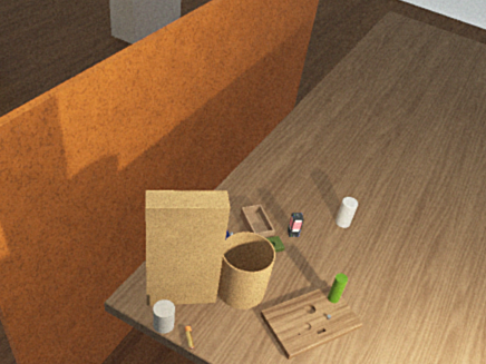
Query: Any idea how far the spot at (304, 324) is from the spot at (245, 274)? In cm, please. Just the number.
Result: 16
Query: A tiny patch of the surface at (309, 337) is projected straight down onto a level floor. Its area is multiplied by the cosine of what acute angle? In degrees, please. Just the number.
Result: 0
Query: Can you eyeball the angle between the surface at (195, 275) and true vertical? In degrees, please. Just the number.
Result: 0
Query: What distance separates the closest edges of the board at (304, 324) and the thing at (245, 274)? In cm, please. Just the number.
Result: 2
